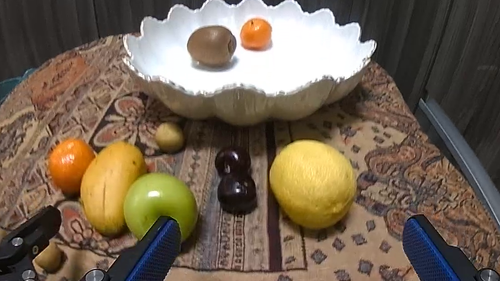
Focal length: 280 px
<question>Answer false or true: the small tan round fruit near (170, 137) would be the shorter one if set beside the lemon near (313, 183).</question>
<answer>true</answer>
<question>Would the claim that the small tan round fruit near (170, 137) is smaller than the lemon be incorrect for the real objects?</question>
<answer>no</answer>
<question>Under the rule 'ignore the small tan round fruit near (170, 137) unless it is the nearer of it and the green apple to the lens', is the small tan round fruit near (170, 137) ignored?</question>
<answer>yes</answer>
<question>If depth keying removed only the more distant of the green apple and the small tan round fruit near (170, 137), would the small tan round fruit near (170, 137) stay in the picture?</question>
<answer>no</answer>
<question>Leave the leftmost of the two items and take the other. Which one gets taken, the lemon or the green apple?</question>
<answer>the lemon</answer>
<question>To bring the lemon toward the small tan round fruit near (170, 137), should the gripper drag it rightward in the image?</question>
<answer>no</answer>
